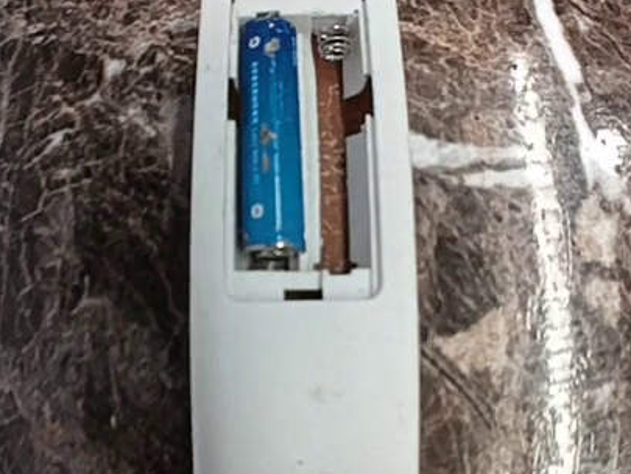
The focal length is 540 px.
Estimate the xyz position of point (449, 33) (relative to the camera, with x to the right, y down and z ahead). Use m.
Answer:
(0.029, -0.045, 0.109)

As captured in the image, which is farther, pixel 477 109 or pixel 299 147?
pixel 477 109

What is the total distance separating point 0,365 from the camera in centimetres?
10.6

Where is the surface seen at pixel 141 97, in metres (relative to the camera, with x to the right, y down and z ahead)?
(-0.038, -0.031, 0.112)

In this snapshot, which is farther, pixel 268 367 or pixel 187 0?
pixel 187 0

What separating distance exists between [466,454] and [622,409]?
0.117 ft

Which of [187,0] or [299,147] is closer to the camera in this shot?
[299,147]

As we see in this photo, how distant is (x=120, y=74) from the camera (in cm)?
11.3

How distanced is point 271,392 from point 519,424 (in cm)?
5.3

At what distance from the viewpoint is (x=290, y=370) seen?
0.257 feet

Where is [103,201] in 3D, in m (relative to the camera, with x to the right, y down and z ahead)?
(-0.046, -0.008, 0.109)

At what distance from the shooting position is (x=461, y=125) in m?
0.11

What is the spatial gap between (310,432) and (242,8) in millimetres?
73

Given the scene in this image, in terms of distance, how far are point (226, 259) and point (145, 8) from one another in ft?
0.24

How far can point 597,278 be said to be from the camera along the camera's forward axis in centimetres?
10.0

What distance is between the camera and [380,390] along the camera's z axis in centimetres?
7.8

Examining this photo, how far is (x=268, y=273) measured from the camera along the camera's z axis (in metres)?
0.08

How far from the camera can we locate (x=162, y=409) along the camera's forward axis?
103 mm

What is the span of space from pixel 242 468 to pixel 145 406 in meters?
0.04

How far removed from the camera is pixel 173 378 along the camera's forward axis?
0.10 meters

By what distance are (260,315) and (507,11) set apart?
3.40 inches
